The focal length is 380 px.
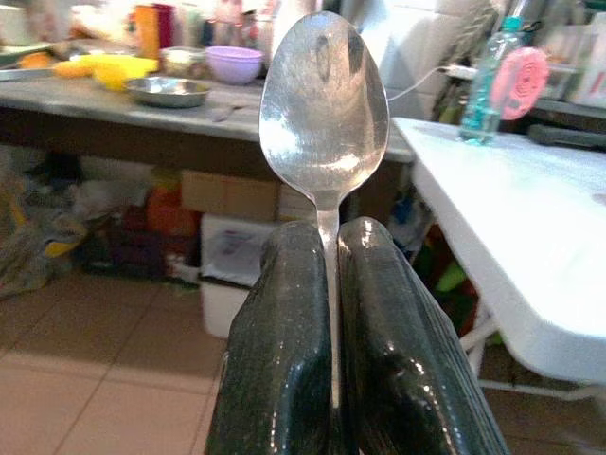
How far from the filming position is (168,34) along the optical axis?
1157 millimetres

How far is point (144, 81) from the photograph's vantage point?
2.468 ft

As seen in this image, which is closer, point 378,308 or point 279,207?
point 378,308

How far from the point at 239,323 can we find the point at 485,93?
794 mm

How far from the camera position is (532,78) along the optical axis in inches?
33.25

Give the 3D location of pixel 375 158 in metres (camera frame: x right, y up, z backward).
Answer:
(0.022, 0.019, -0.118)

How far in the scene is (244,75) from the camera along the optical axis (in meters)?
0.96

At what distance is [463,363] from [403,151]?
610 millimetres

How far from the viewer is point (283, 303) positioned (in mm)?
63

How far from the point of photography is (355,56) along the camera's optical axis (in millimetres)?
122

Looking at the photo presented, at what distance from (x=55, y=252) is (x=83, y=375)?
38.8 centimetres

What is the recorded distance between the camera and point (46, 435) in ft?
2.80

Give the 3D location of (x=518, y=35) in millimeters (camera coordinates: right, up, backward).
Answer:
(389, 339, -697)

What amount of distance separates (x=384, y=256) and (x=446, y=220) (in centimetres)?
41.6

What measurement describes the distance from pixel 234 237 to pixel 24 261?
62.8 centimetres

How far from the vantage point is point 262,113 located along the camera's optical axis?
123mm

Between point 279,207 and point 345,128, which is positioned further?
point 279,207

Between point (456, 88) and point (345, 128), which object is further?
point (456, 88)

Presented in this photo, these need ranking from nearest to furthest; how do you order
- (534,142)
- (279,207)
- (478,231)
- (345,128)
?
(345,128), (478,231), (534,142), (279,207)

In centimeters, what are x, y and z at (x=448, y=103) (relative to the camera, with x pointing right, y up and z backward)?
(42.3, 34.8, -112.7)

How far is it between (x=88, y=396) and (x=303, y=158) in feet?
3.53

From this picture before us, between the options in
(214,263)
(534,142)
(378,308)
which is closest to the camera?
(378,308)

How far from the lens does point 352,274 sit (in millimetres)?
74
